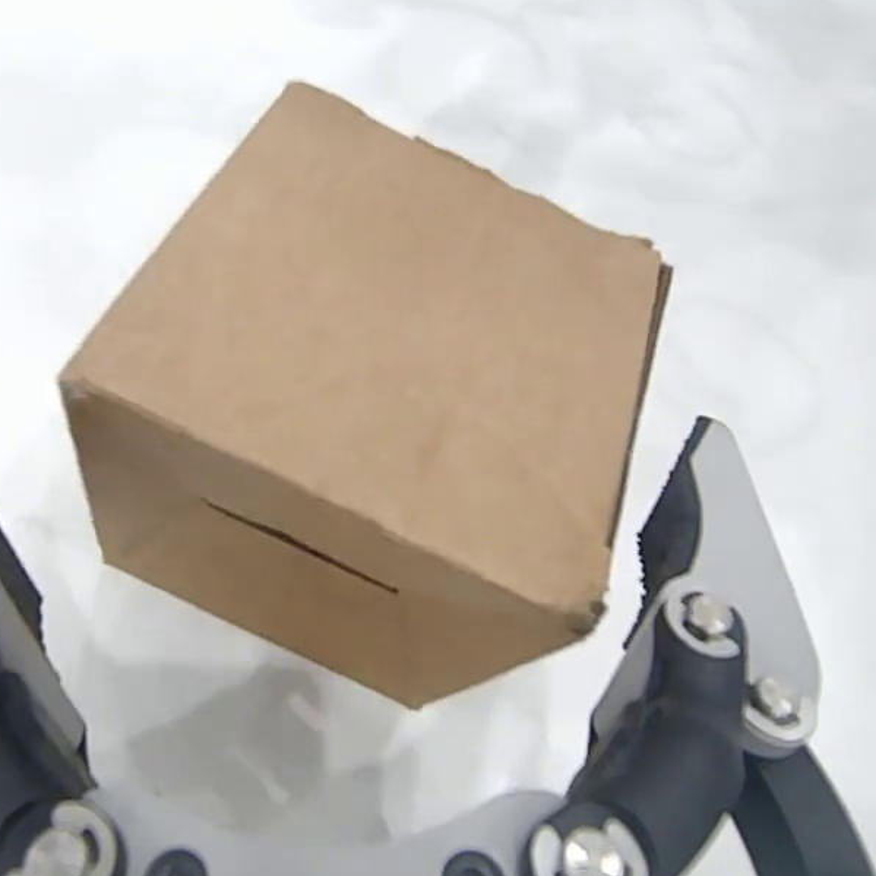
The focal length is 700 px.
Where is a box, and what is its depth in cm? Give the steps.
Location: (353, 414)
Endpoints: (126, 286), (617, 516)
Size in pixels = √((617 − 126)² + (516 − 286)²) = 542 px
Actual size ≈ 7.5 cm
Distance = focal length × actual size ÷ size in pixels = 700 × 7.5 ÷ 542 = 9.7 cm
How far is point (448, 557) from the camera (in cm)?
8.7
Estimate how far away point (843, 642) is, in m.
0.19
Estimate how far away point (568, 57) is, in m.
0.32
